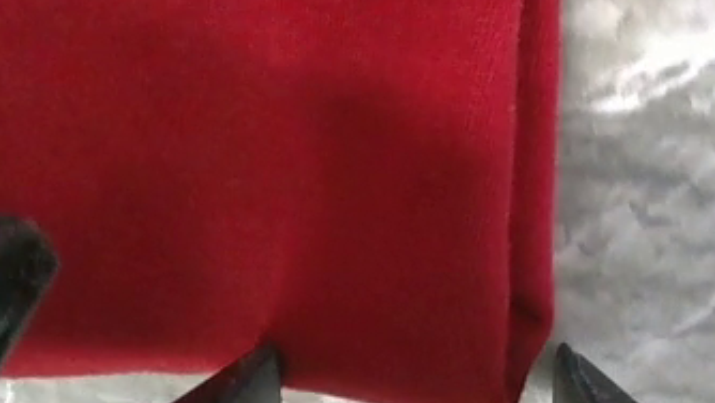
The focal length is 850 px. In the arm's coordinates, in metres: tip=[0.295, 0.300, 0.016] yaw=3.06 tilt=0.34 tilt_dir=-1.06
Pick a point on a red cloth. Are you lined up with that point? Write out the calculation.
Red cloth: pixel (215, 20)
Where the gripper would land: (412, 372)
Gap right in the image: about -0.028 m
Gap up in the image: about 0.060 m
Image right, in the arm's axes = (cos(yaw), sin(yaw)) = (cos(3.06), sin(3.06)) = (-0.997, 0.082)
Image up, in the arm's axes = (-sin(yaw), cos(yaw)) = (-0.082, -0.997)
Move = gap right * image right + gap up * image up = -0.028 * (-0.997, 0.082) + 0.060 * (-0.082, -0.997) = (0.023, -0.062) m
New position = tip + move = (0.295, 0.300) + (0.023, -0.062) = (0.318, 0.238) m
Length of the move = sqrt(0.023^2 + (-0.062)^2) = 0.066 m
Lined up (within 0.02 m)? 0.066 >= 0.02, so no
